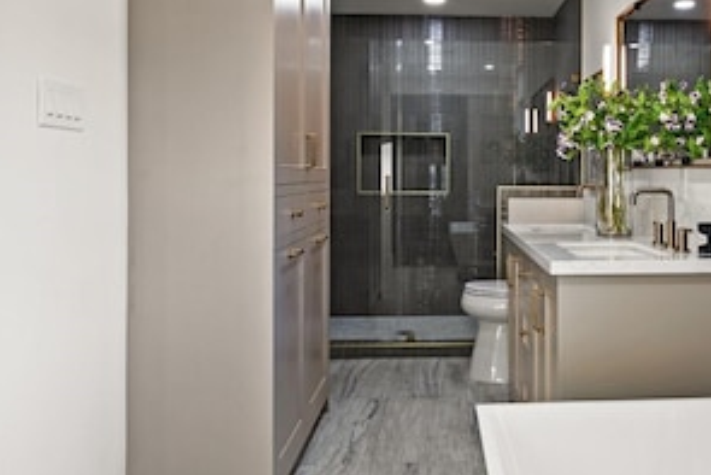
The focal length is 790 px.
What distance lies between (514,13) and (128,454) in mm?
4095

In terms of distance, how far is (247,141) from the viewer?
8.76ft

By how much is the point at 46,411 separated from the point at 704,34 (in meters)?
2.31

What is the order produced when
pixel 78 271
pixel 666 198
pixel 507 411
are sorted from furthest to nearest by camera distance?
pixel 666 198 → pixel 78 271 → pixel 507 411

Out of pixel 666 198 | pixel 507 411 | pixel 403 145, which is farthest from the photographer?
pixel 403 145

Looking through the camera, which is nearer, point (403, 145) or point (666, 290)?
point (666, 290)

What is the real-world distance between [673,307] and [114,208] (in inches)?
68.0

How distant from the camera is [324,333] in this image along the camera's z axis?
3836mm

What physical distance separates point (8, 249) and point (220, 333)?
0.85 meters

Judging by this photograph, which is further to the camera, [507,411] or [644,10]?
[644,10]

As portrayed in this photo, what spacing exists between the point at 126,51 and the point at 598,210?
2.22m

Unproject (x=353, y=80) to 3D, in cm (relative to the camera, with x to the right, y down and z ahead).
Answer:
(0, -110, 555)

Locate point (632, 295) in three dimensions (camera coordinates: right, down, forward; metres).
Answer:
(0.81, 0.17, 2.25)

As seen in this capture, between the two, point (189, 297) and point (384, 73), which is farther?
point (384, 73)

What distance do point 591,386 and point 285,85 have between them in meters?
1.48

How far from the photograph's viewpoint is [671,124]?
8.86 feet

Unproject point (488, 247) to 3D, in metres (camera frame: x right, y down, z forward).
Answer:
(0.93, 0.06, 5.43)

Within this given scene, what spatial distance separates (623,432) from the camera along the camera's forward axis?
1.94 meters

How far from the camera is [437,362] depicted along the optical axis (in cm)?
497

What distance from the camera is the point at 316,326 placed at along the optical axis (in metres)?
3.63

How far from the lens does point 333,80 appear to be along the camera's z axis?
5.56 m

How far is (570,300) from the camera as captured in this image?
7.44ft

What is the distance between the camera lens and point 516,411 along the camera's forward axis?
78.7 inches
